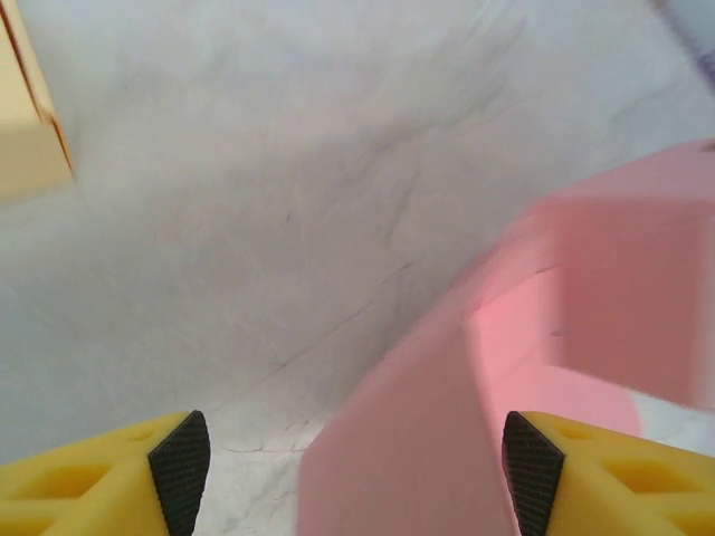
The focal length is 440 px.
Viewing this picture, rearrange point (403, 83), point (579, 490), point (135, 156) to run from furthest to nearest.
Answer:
point (403, 83), point (135, 156), point (579, 490)

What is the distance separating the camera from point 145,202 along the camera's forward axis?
0.721ft

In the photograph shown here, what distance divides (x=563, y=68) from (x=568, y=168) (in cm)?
11.7

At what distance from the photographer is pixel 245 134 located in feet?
0.835

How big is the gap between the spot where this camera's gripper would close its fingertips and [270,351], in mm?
129

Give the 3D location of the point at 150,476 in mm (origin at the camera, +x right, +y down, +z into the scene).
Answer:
(-32, 33, 69)

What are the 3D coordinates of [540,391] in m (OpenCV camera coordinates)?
(0.111, 0.072, 0.256)

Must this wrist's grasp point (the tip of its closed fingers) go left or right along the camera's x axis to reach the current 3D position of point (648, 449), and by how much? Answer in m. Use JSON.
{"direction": "right", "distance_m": 0.048}

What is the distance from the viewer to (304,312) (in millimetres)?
228

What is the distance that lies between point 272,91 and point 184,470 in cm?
24.2

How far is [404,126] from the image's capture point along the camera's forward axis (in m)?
0.301

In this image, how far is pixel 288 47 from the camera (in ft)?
0.953

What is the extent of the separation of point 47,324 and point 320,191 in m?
0.150

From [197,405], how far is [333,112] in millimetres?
194

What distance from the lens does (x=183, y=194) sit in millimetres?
228

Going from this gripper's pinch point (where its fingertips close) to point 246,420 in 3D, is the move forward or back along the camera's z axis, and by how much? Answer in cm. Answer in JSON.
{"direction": "forward", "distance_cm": 10.7}

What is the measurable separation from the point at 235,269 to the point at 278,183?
0.192ft

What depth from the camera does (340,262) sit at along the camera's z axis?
246 millimetres

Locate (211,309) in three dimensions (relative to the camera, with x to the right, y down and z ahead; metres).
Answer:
(-0.068, 0.020, 0.212)

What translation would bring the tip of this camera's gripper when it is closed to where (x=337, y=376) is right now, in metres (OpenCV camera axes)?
(-0.007, 0.019, 0.129)

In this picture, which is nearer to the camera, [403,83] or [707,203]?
[707,203]

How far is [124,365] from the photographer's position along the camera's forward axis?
0.191 metres

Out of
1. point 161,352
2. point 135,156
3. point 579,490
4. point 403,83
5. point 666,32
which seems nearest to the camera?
point 579,490

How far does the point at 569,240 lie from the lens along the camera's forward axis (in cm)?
9.8

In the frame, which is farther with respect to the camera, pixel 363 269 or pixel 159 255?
pixel 363 269

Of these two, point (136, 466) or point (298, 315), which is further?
point (298, 315)

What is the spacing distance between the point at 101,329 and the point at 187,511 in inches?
5.35
